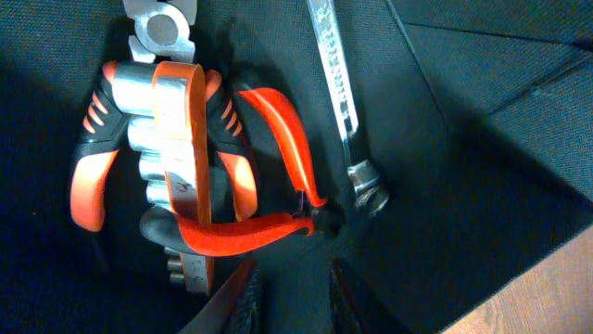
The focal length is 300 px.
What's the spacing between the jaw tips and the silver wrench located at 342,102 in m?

Approximately 0.080 metres

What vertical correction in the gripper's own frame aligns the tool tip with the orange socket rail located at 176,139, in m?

0.038 metres up

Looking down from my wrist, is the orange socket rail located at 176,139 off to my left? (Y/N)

Y

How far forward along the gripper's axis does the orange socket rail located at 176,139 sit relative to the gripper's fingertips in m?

Approximately 0.019 metres

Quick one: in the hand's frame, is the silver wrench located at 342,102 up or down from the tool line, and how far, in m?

0.038 metres up

